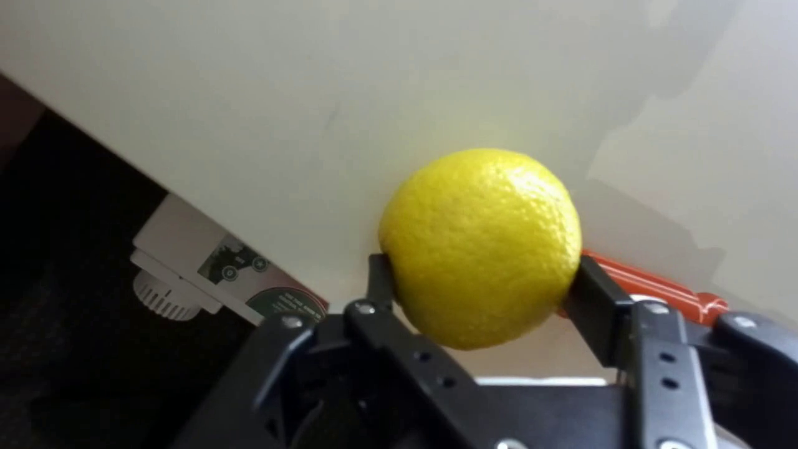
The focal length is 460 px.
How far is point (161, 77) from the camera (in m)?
0.16
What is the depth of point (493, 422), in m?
0.07
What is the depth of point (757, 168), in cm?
19.9
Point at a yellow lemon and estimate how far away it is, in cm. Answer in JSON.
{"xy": [479, 237], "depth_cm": 14.5}
